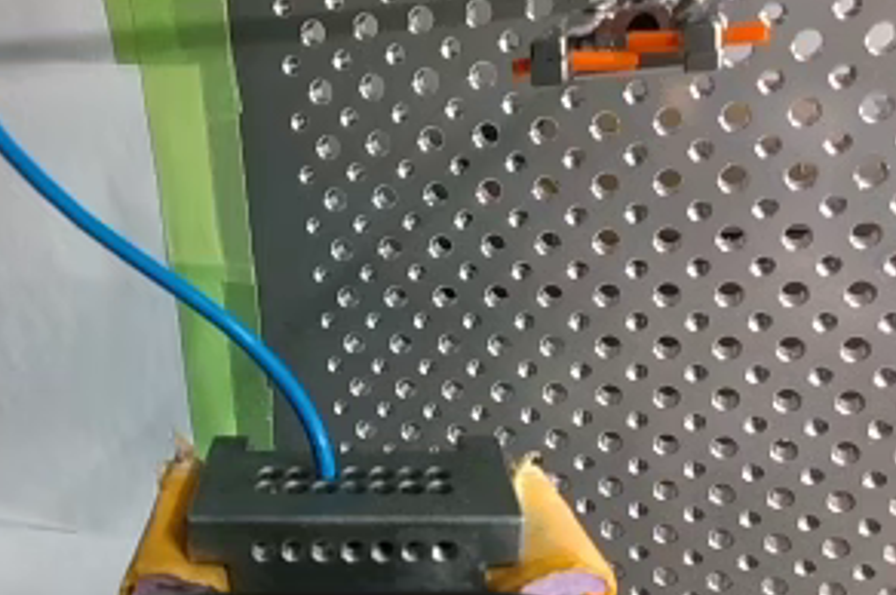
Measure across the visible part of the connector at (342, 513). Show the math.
True size ≈ 4.1 cm
Opposite edges: (188, 513), (520, 513)
Size in the image = 520 - 188 = 332 px
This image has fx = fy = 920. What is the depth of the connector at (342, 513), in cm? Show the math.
Depth = focal length * true size / size in the image = 920 * 4.1 / 332 = 11.4 cm
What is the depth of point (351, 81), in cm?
33.4
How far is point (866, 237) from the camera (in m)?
0.303
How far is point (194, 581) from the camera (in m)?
0.114
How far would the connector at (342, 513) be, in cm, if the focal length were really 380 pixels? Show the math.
Depth = focal length * true size / size in the image = 380 * 4.1 / 332 = 4.7 cm
